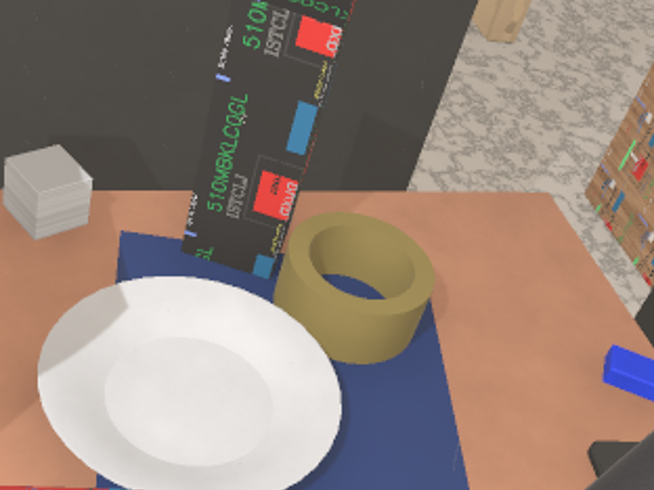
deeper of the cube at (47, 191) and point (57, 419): The cube at (47, 191).
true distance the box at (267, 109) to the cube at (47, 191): 16 centimetres.
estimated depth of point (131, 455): 60 centimetres.
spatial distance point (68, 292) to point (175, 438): 14 centimetres.
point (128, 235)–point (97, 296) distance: 9 centimetres.
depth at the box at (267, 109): 68 centimetres.
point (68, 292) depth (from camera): 70 centimetres.
